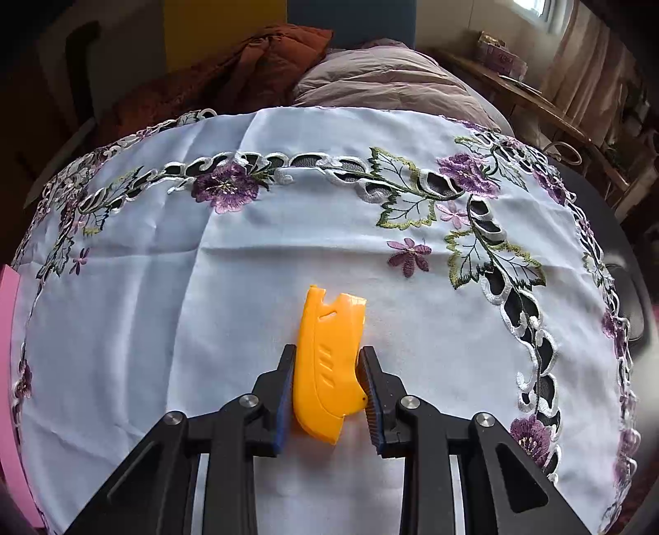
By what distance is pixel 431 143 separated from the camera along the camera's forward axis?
8.29 inches

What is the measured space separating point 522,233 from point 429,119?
0.175 m

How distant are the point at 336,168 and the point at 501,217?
14.5cm

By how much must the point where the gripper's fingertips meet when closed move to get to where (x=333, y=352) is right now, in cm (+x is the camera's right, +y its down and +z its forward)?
(0.1, -0.9, -2.5)

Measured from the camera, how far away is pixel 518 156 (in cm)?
22.6

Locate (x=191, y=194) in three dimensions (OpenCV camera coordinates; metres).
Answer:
(-0.108, -0.074, 0.171)

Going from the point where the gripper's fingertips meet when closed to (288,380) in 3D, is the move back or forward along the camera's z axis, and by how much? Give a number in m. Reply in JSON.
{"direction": "back", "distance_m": 0.037}

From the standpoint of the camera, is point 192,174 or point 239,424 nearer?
point 239,424

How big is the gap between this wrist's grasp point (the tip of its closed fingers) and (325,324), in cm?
2.7

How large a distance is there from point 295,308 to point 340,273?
0.033m

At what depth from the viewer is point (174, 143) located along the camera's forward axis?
210 mm

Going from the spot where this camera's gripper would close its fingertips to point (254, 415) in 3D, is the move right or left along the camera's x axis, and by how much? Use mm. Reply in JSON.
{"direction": "left", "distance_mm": 25}

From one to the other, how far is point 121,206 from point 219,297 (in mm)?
156

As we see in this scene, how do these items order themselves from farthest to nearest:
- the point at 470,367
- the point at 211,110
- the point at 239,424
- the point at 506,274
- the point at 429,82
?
the point at 429,82, the point at 211,110, the point at 506,274, the point at 470,367, the point at 239,424

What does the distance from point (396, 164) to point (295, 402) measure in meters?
0.192

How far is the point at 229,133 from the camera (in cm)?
21.1

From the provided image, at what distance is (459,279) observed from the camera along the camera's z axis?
0.145 m

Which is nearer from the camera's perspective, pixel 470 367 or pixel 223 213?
pixel 470 367

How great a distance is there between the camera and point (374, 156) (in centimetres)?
19.5

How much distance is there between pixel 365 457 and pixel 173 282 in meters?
0.147

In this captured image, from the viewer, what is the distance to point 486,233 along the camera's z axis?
0.534 ft

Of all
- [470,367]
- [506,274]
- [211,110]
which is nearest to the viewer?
[470,367]

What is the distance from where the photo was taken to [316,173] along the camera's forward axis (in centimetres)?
18.1

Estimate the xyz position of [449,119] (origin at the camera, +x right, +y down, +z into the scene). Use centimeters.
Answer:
(16.1, -22.4, 25.2)

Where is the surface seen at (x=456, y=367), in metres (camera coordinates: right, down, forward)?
(0.070, 0.043, 0.121)

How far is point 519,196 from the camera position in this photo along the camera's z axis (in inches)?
7.37
